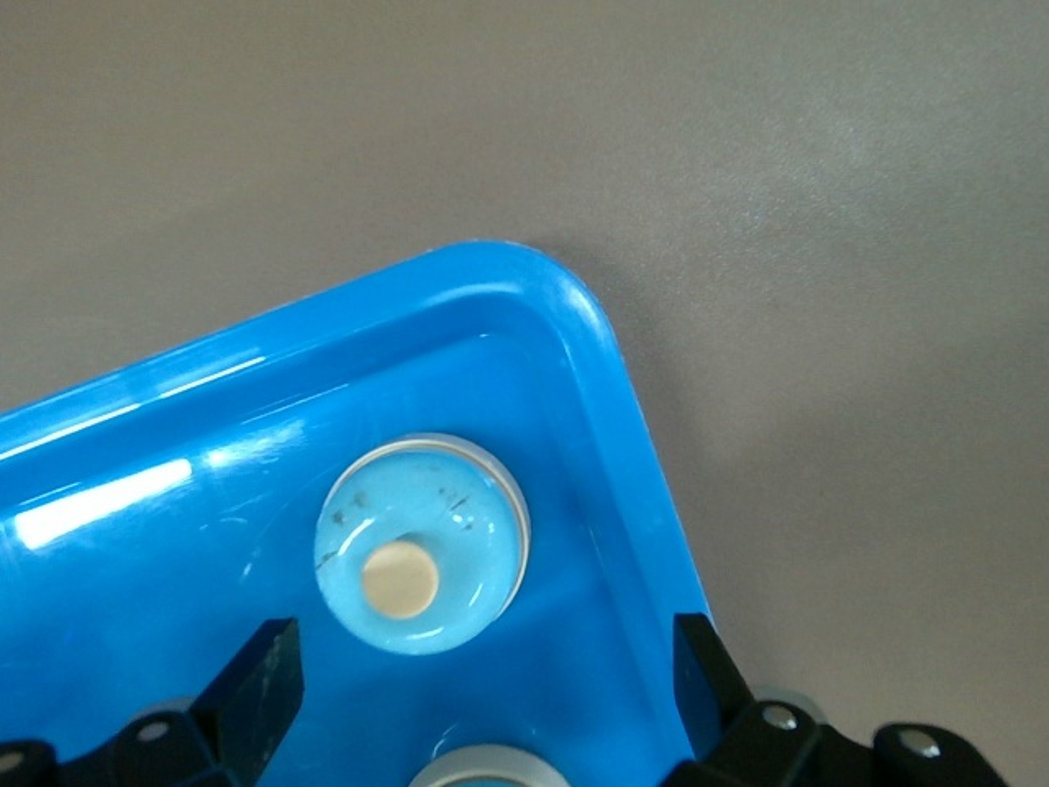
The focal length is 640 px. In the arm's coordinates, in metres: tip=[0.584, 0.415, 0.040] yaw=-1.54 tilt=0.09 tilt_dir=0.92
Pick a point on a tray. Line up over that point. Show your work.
Tray: pixel (166, 484)
Where the gripper would land: (487, 624)
Error right in the picture ≈ -0.108 m
Error up in the picture ≈ 0.030 m
Picture right, in the arm's axes = (cos(yaw), sin(yaw)) = (cos(-1.54), sin(-1.54)) = (0.031, -1.000)
Picture up, in the arm's axes = (-sin(yaw), cos(yaw)) = (1.000, 0.031)
Move = error right · picture right + error up · picture up = -0.108 · (0.031, -1.000) + 0.030 · (1.000, 0.031) = (0.027, 0.109) m
New position = tip + move = (0.584, 0.415) + (0.027, 0.109) = (0.611, 0.524) m
Length of the move = √(0.027² + 0.109²) = 0.112 m
Lined up before moving (within 0.02 m)? 0.112 ≥ 0.02, so no
